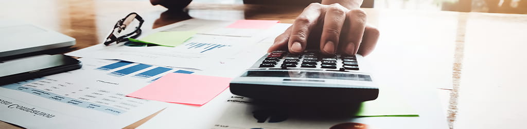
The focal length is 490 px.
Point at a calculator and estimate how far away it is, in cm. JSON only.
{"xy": [306, 79], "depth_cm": 45.5}
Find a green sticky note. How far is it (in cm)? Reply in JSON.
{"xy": [167, 38], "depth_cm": 81.0}
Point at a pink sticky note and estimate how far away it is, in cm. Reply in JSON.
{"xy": [183, 89], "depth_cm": 52.3}
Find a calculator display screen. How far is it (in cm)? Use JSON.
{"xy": [308, 75], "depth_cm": 46.8}
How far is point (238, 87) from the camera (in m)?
0.452
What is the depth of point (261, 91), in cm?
44.6
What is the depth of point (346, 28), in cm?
65.5
